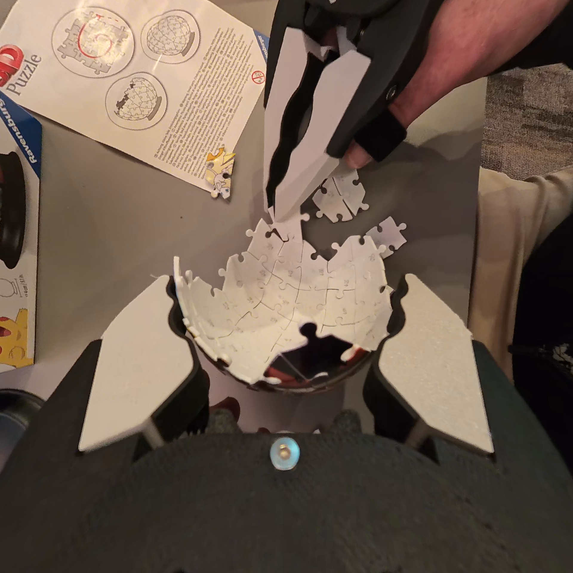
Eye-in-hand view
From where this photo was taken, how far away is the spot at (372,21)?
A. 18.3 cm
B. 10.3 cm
B
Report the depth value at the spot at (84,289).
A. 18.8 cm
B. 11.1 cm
A
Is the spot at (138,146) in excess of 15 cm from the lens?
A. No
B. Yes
B
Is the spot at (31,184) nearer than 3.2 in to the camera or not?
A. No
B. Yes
A
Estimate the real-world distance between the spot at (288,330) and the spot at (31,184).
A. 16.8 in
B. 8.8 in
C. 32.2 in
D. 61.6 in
B
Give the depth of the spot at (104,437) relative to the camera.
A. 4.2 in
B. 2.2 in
B
